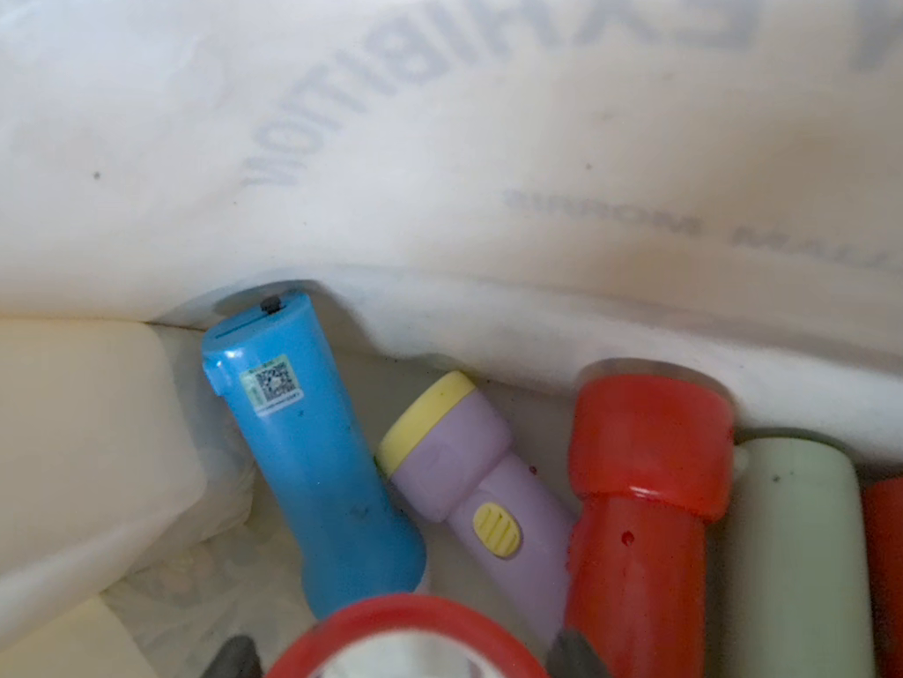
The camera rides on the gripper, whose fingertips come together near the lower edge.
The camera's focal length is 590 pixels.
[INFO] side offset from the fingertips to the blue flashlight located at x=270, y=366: left 0.041 meters
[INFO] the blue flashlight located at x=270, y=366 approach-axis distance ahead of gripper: 0.089 meters
